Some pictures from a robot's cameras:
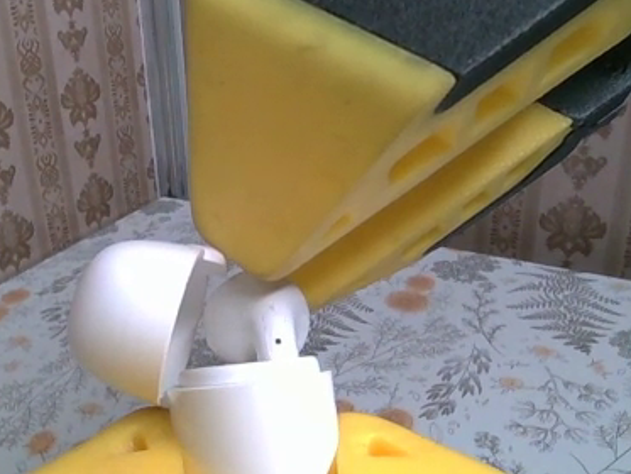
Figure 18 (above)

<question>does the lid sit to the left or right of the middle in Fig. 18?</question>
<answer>left</answer>
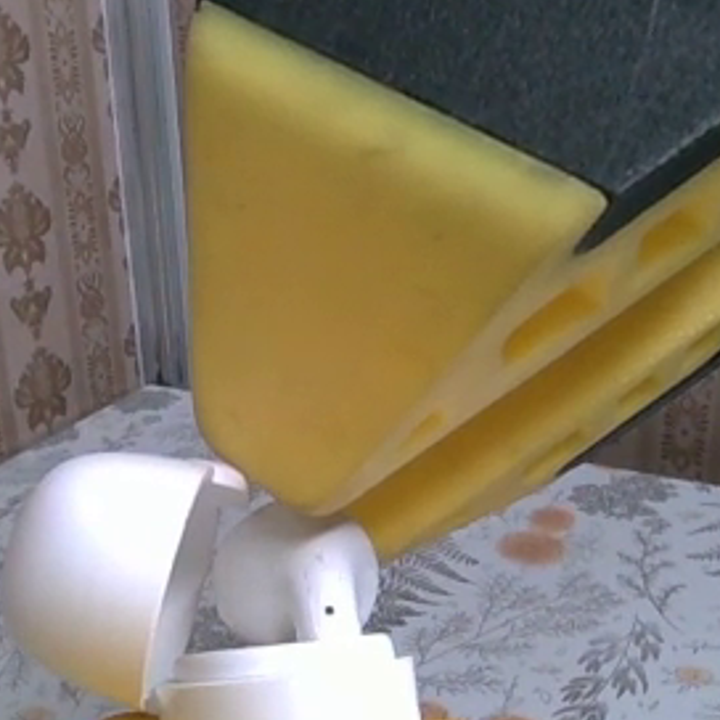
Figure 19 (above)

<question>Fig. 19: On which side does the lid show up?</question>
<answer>left</answer>
